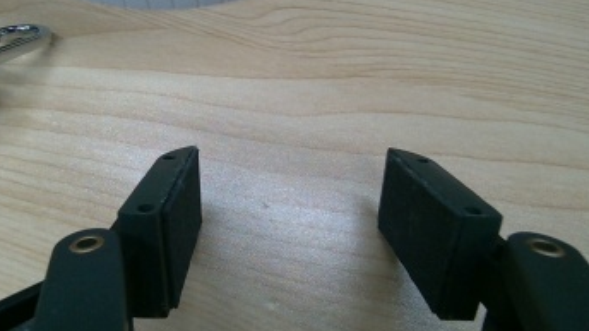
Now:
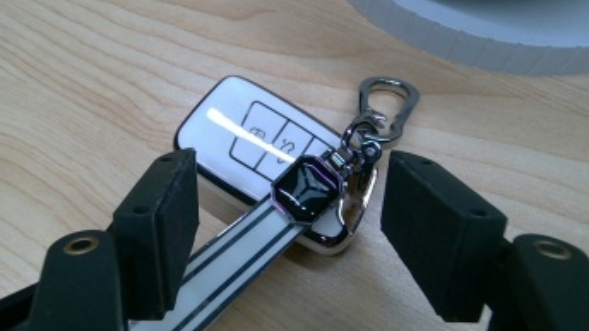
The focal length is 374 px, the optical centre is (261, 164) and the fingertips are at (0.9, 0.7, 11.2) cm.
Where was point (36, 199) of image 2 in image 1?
out of view
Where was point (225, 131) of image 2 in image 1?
out of view
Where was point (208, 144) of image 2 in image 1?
out of view
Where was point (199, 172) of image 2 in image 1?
out of view
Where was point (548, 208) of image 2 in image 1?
[159, 120]
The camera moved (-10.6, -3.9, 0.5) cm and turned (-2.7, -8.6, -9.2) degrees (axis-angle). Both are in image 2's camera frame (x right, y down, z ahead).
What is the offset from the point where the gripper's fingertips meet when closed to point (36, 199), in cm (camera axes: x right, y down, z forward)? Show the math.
Same point in image 1: out of view, so can't triangulate
Estimated depth: about 13.4 cm
Right of the camera = (x - centre x) * depth / focal length = (36 - 261) * 13.4 / 374 = -8.1 cm
Down from the camera = (y - centre y) * depth / focal length = (199 - 164) * 13.4 / 374 = 1.3 cm
From the fingertips = (right, down, depth) - fingertips = (-8.1, 1.3, 13.4) - (0.9, 0.7, 11.2) = (-9.0, 0.6, 2.2) cm
Between the fingers? no
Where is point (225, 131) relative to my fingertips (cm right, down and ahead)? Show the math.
Same point in image 1: out of view, so can't triangulate
Estimated depth: about 12.2 cm
Right of the camera = (x - centre x) * depth / focal length = (225 - 261) * 12.2 / 374 = -1.2 cm
Down from the camera = (y - centre y) * depth / focal length = (131 - 164) * 12.2 / 374 = -1.1 cm
From the fingertips = (right, down, depth) - fingertips = (-1.2, -1.1, 12.2) - (0.9, 0.7, 11.2) = (-2.1, -1.8, 1.0) cm
Between the fingers? maybe
